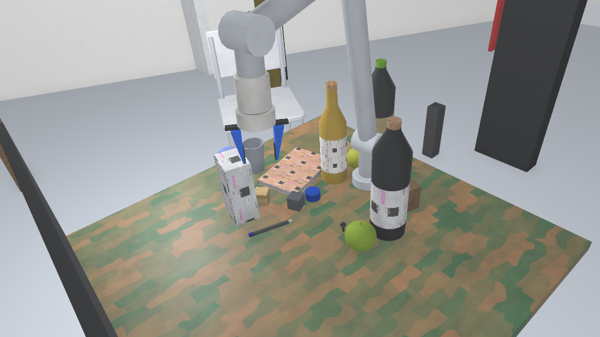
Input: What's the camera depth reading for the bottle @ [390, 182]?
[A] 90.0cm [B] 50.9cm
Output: [A]
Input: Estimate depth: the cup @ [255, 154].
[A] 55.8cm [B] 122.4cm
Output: [B]
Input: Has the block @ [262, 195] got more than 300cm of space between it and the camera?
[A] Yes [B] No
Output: [B]
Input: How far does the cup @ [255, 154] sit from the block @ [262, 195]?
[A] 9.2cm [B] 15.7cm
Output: [B]
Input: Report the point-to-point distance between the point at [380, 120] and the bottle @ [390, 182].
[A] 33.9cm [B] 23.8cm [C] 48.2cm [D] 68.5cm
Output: [A]
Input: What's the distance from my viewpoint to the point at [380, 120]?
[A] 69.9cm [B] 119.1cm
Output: [B]
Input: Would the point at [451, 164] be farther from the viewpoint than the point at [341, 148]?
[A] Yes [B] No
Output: [A]
